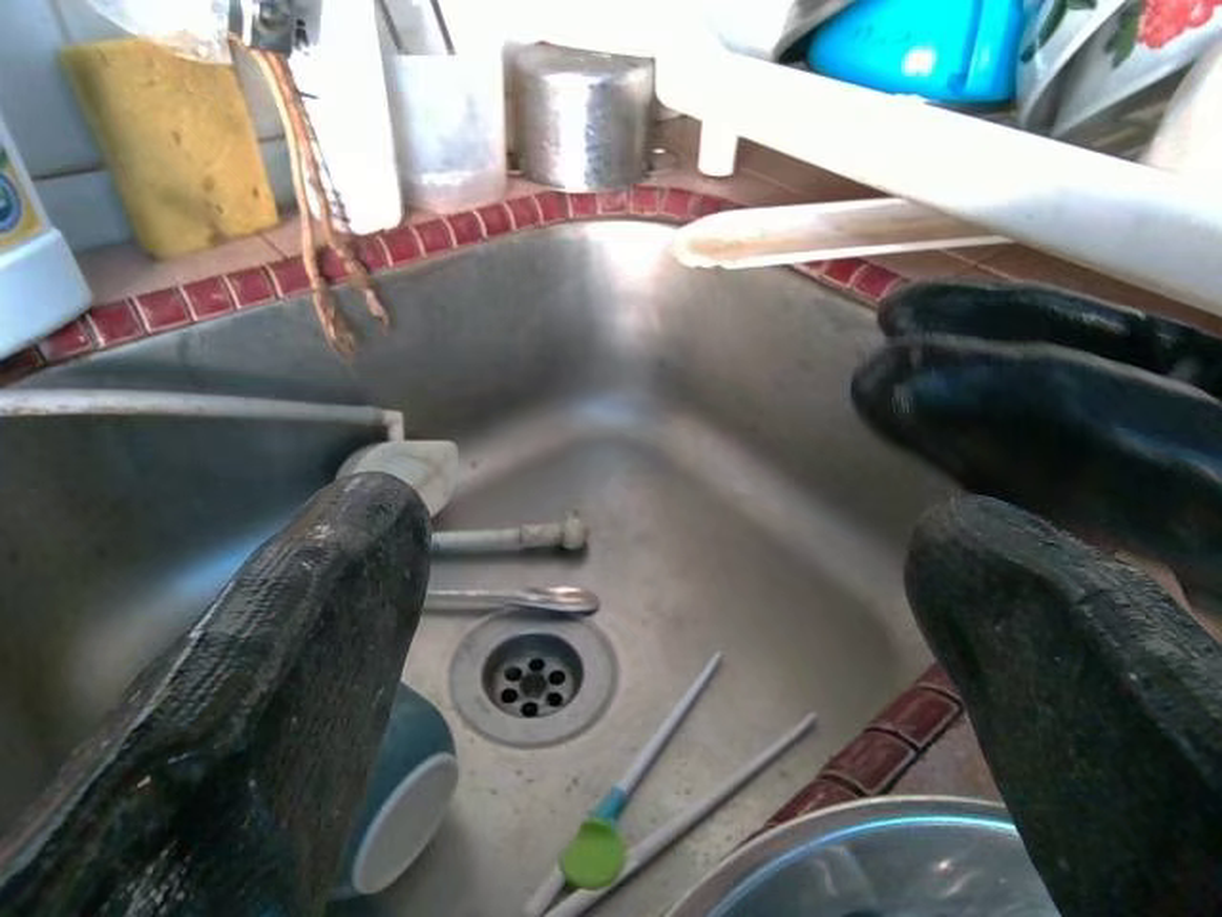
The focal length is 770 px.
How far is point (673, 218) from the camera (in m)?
0.463
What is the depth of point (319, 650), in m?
0.068
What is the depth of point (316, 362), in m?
0.398
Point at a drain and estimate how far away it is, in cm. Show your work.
Pixel: (531, 679)
Opposite edges: (450, 671), (611, 691)
Span in the image = √((611 − 450)² + (691 − 671)²) = 162 px
Real span ≈ 8.3 cm
Distance = focal length × real span ÷ span in the image = 770 × 8.3 ÷ 162 = 39.5 cm
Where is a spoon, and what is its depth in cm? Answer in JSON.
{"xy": [562, 600], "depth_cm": 42.4}
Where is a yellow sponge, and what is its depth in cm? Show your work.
Pixel: (167, 115)
Opposite edges: (108, 159), (245, 108)
Span in the image = √((245 − 108)² + (159 − 108)²) = 146 px
Real span ≈ 6.5 cm
Distance = focal length × real span ÷ span in the image = 770 × 6.5 ÷ 146 = 34.3 cm
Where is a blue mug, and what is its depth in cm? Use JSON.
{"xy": [413, 778], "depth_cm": 28.0}
